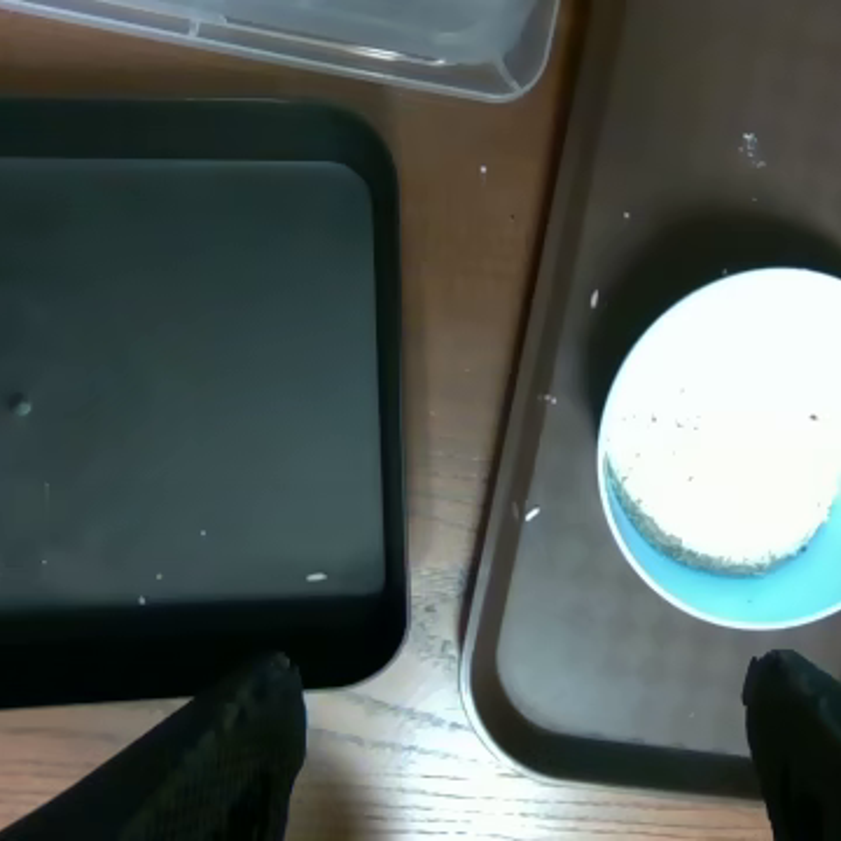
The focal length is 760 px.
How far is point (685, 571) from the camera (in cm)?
27.7
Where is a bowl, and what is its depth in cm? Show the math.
Location: (776, 353)
Edges: (769, 269), (769, 627)
Apparent span = 627 - 269 = 358 px
True span ≈ 12.0 cm
Depth = focal length * true span / apparent span = 760 * 12.0 / 358 = 25.5 cm
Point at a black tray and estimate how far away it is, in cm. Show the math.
Location: (85, 498)
Edges: (86, 101), (86, 699)
Apparent span = 699 - 101 = 598 px
True span ≈ 20.6 cm
Depth = focal length * true span / apparent span = 760 * 20.6 / 598 = 26.2 cm
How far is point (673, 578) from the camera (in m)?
0.266
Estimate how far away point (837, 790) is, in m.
0.072
